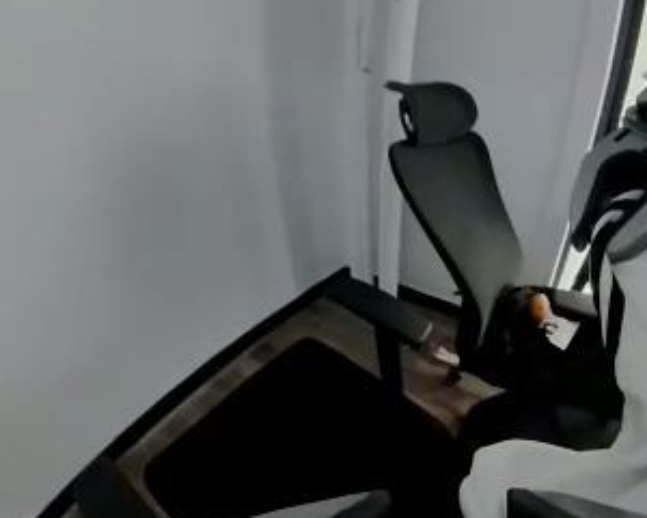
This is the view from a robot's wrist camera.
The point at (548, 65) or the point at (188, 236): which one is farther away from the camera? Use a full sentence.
Of the pair the point at (548, 65) and the point at (188, 236), the one farther out is the point at (188, 236).
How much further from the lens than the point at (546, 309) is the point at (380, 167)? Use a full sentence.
Behind the point at (546, 309), at a greater camera distance, sits the point at (380, 167), by 0.51 m.
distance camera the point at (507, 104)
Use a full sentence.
The z-distance from the camera to the point at (507, 104) is 1.04 m.
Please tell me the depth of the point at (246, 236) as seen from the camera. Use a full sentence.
The distance between the lens and the point at (246, 236) is 1.48 m.
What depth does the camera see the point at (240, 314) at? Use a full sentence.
From the look of it, the point at (240, 314) is 1.55 m from the camera.
